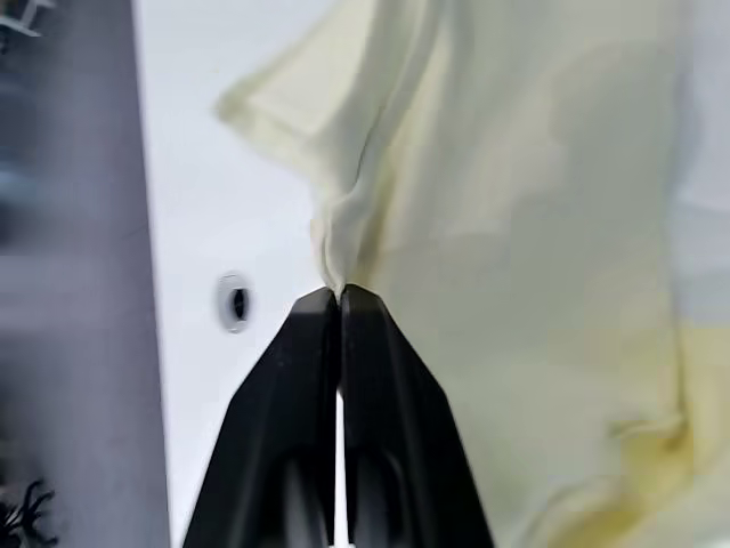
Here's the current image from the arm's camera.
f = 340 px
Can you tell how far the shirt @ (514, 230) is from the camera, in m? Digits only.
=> 0.166
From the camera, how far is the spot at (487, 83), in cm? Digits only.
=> 16.3
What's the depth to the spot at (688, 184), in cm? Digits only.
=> 14.6
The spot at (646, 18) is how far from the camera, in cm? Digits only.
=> 14.5
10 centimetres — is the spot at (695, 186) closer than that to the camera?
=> no
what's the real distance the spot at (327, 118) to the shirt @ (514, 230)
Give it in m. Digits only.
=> 0.109
